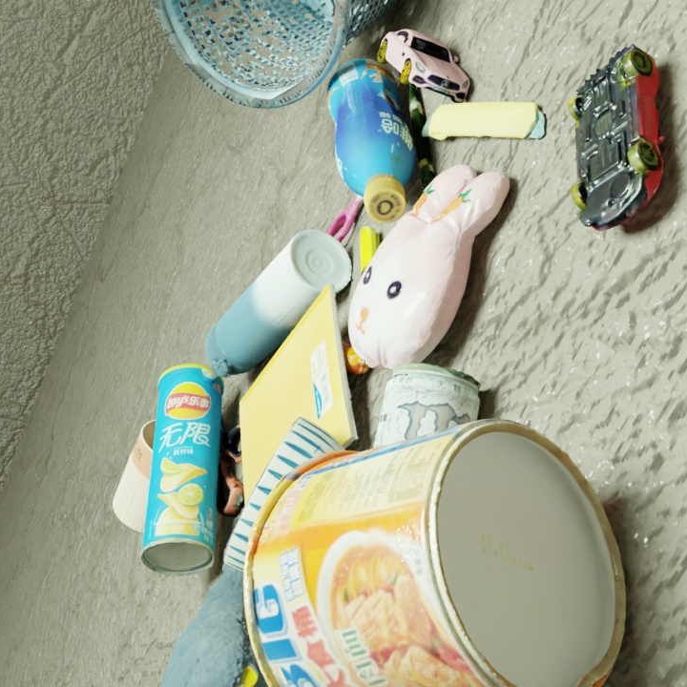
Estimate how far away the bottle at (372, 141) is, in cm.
72.3
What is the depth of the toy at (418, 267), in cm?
61.3
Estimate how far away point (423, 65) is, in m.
0.694
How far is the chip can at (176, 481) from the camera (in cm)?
88.3
